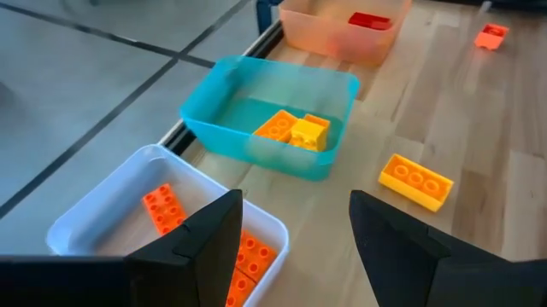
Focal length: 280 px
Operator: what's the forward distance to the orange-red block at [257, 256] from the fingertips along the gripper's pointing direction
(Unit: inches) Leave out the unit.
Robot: 4.4
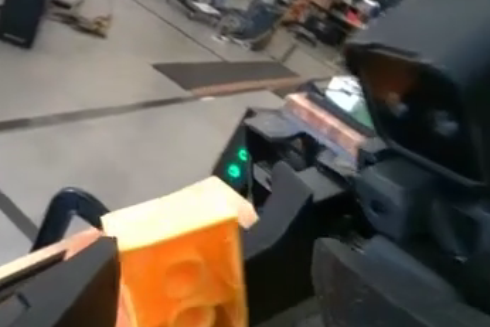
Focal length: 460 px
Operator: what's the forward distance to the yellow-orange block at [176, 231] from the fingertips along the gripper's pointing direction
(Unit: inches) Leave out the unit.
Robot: 0.3
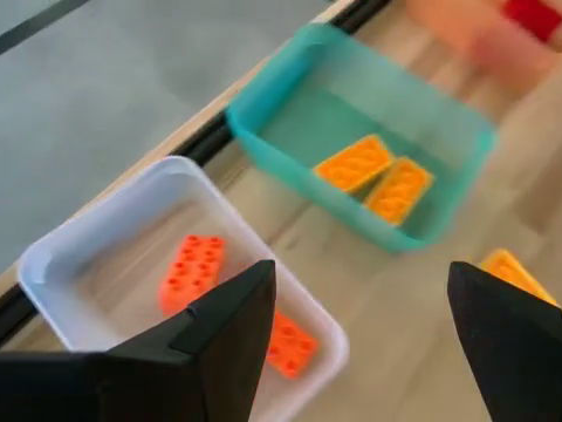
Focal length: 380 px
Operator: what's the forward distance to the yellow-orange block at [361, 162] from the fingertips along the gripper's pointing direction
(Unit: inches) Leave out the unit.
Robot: 8.9
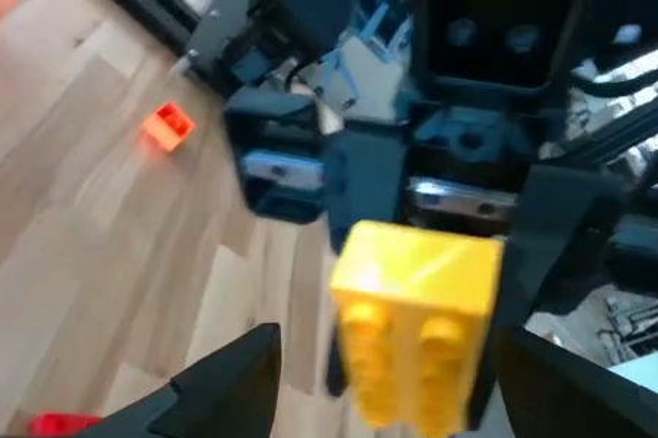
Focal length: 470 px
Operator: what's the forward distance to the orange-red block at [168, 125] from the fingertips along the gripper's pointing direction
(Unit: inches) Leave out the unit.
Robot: 13.3
